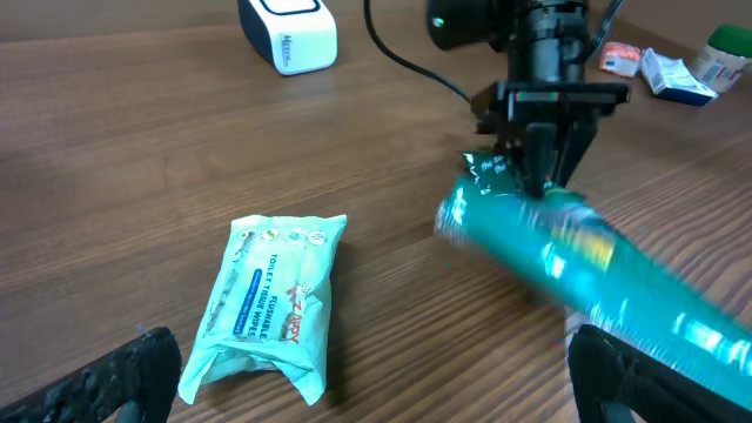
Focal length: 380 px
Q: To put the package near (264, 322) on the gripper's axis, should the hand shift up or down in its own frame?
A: down
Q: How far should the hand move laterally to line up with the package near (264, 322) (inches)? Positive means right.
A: -2
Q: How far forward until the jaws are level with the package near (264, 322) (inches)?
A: 3
